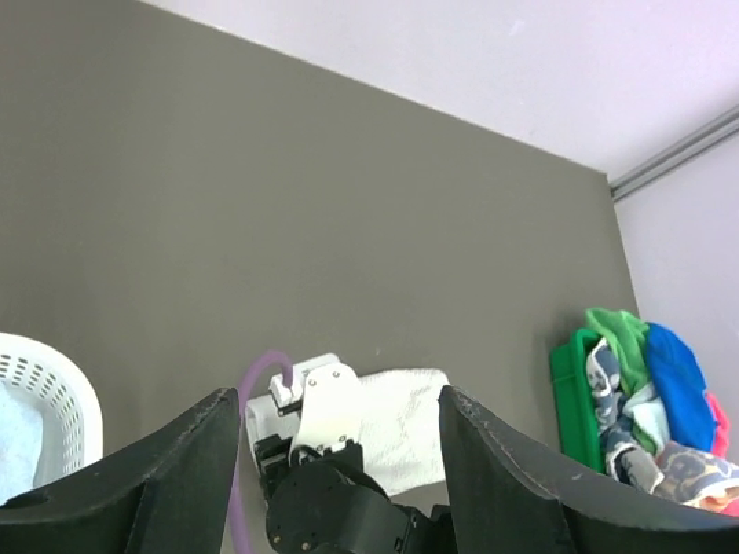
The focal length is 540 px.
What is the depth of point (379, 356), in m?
0.627
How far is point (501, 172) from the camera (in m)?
0.839
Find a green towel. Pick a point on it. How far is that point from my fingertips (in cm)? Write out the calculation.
Where the fingertips would meet: at (338, 400), depth ~ 14.9 cm
Green towel: at (622, 329), depth ~ 72.0 cm
Forward = object depth - fingertip depth = 72.0 - 14.9 = 57.1 cm
Right of the fingertips ~ 38.8 cm
Down from the fingertips ~ -2.1 cm
Distance = sqrt(forward**2 + right**2 + down**2) = sqrt(57.1**2 + 38.8**2 + (-2.1)**2) = 69.1 cm
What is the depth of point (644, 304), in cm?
94.8
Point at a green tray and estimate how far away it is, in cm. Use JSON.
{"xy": [580, 439], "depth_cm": 68.4}
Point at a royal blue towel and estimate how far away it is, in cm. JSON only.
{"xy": [672, 363], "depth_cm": 68.8}
